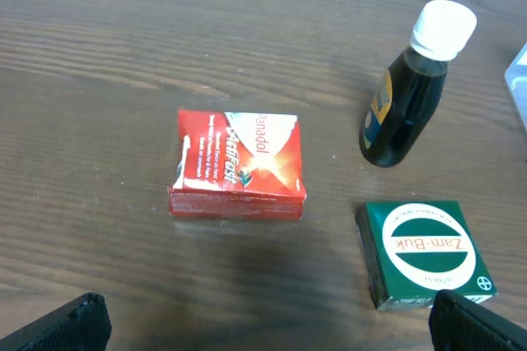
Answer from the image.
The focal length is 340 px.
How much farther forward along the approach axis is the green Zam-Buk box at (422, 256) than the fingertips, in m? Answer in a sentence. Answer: The gripper's remaining advance to be level with the green Zam-Buk box at (422, 256) is 0.090 metres.
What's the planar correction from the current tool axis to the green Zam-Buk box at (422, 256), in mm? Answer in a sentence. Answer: To center the green Zam-Buk box at (422, 256) on the tool axis, the gripper moves 95 millimetres right and 50 millimetres down.
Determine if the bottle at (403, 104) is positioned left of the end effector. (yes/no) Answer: No.
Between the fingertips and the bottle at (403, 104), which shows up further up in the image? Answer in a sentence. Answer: In the image, the bottle at (403, 104) appears further up.
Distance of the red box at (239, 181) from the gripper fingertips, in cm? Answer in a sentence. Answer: The gap between the jaw tips and the red box at (239, 181) is about 12.1 centimetres.
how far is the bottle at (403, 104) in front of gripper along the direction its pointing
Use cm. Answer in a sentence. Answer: The gripper's remaining advance to be level with the bottle at (403, 104) is 15.3 centimetres.
